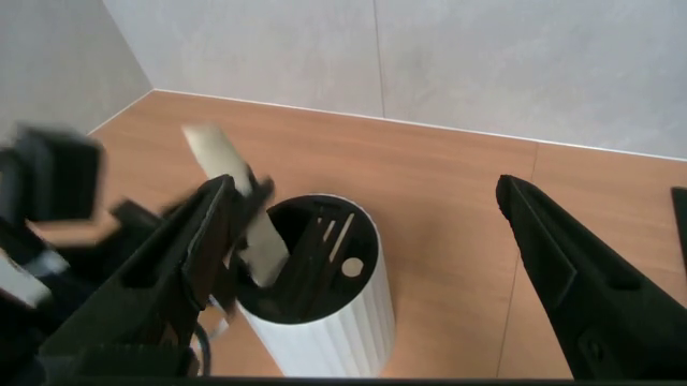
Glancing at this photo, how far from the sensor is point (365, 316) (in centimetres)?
32.4

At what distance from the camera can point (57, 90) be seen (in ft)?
2.851

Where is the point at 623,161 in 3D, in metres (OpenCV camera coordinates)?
(0.483, -0.054, 0.597)

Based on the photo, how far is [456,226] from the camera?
23.01 inches

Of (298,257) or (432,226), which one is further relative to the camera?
(432,226)

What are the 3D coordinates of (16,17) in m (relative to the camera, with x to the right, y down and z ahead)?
(-0.729, -0.393, 0.781)

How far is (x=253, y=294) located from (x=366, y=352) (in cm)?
13.0

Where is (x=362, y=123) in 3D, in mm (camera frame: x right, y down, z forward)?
(46, -156, 794)

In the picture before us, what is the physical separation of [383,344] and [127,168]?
78.5 centimetres

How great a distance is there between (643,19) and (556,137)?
21.0 centimetres

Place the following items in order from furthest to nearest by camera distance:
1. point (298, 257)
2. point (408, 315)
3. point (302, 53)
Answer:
point (302, 53)
point (408, 315)
point (298, 257)

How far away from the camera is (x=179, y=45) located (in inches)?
35.48

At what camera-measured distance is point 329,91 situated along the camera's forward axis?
2.597 ft

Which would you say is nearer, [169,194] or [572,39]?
[572,39]

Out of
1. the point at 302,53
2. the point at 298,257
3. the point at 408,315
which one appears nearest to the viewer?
the point at 298,257

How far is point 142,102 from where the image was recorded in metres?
1.082

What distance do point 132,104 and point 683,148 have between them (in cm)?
128.2

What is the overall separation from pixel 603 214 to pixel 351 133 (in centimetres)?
48.7

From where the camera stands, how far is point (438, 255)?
0.548 m

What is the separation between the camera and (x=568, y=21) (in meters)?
0.504

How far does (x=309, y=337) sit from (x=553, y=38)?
547 millimetres

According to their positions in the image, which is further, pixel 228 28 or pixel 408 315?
pixel 228 28

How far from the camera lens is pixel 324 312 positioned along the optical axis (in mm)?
297
